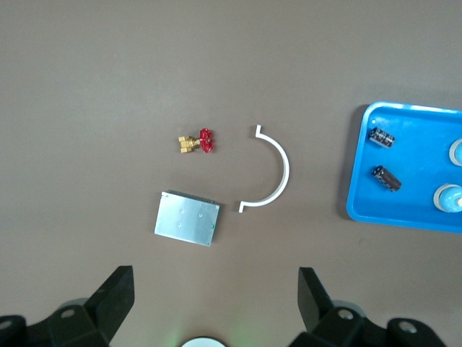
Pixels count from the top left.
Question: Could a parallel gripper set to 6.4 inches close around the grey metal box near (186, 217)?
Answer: yes

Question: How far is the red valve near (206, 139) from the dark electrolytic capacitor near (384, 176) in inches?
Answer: around 15.7 inches

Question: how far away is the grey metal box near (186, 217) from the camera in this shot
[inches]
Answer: around 24.4 inches

